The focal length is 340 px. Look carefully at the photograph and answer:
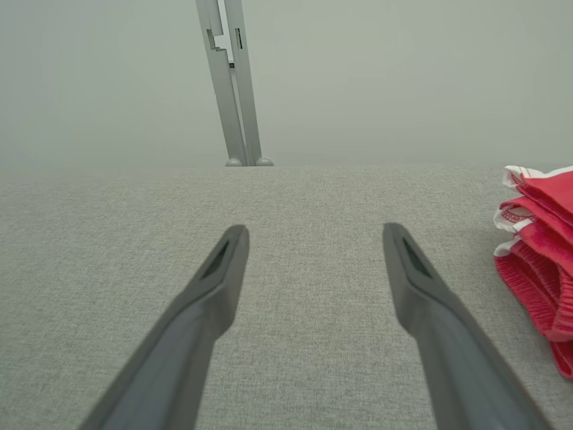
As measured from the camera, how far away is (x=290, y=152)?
0.750 m

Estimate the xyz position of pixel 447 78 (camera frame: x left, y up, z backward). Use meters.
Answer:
(-0.307, 0.261, -0.616)

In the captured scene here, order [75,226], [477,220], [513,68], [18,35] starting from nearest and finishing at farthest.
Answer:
[477,220] → [75,226] → [513,68] → [18,35]

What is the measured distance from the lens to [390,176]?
39.7cm

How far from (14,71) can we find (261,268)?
2.619 feet

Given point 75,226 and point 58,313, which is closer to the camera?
point 58,313

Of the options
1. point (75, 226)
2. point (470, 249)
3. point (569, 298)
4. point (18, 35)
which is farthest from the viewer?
point (18, 35)

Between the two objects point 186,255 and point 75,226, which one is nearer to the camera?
point 186,255

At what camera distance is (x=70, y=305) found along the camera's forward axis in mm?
258

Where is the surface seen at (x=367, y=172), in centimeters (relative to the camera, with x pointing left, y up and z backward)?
(-10.0, 5.2, -40.9)

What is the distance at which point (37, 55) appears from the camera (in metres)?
0.692

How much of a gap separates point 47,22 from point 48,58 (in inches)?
2.85

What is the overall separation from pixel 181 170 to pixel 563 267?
417 mm

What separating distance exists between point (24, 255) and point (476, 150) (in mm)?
764

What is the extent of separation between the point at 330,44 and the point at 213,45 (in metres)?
0.223

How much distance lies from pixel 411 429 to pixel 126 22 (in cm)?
76.0

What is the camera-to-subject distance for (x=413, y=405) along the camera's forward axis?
0.182 m

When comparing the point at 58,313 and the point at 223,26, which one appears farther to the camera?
the point at 223,26

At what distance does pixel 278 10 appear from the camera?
591 millimetres

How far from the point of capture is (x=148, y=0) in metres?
0.608

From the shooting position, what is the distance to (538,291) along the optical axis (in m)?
0.217

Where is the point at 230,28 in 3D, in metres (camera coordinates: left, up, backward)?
(0.104, 0.347, -0.619)

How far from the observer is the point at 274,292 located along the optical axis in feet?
0.823
